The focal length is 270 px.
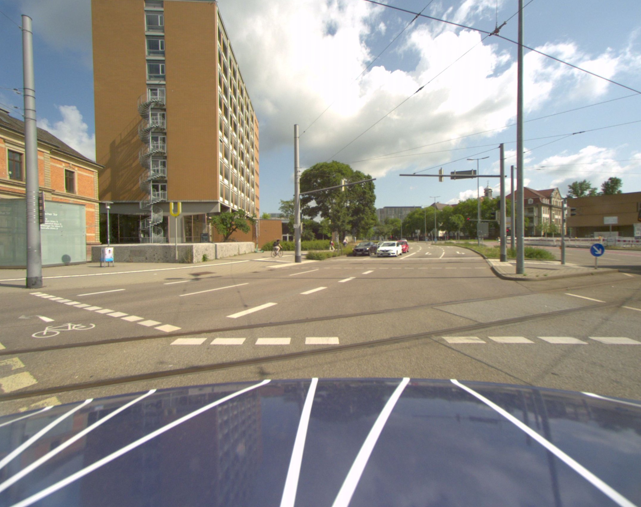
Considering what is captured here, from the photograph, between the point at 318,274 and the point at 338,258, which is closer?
the point at 318,274

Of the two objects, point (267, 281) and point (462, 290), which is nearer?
point (462, 290)

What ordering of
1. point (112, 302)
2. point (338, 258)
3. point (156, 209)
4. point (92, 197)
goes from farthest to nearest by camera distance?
point (156, 209) → point (92, 197) → point (338, 258) → point (112, 302)

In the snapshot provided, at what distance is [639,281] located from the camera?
9855 mm

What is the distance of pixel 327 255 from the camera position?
25.0m

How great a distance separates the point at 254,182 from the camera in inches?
2935

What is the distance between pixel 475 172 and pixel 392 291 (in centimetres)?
1307

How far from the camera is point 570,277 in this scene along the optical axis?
10.1 m

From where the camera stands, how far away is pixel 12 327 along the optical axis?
18.3ft

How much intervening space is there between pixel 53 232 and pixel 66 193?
15267mm

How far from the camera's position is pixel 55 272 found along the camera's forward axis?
15.1 m

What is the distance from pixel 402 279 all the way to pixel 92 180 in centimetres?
3744

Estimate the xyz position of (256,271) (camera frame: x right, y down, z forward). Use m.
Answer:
(-3.96, 1.11, 16.54)

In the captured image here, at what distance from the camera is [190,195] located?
4036 centimetres

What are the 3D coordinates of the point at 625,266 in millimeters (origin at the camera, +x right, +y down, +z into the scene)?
(16414, 651, 14920)

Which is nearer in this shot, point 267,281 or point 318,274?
point 267,281

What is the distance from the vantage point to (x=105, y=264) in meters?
19.2

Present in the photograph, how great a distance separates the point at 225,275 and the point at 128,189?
118 ft

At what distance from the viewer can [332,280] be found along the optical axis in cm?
1161

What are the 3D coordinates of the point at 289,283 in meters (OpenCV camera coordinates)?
(-1.30, 1.25, 11.34)

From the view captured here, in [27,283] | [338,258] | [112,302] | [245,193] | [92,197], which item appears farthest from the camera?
[245,193]

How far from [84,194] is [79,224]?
15971 mm

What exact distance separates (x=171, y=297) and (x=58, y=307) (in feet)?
9.28
